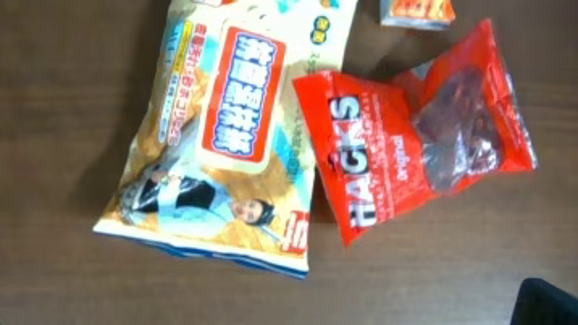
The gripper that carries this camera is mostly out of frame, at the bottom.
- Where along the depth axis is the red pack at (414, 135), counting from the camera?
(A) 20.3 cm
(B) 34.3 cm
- B
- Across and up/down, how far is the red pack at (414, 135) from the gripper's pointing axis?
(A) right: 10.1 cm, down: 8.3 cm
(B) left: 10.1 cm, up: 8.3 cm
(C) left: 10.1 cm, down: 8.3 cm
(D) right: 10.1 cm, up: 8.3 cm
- A
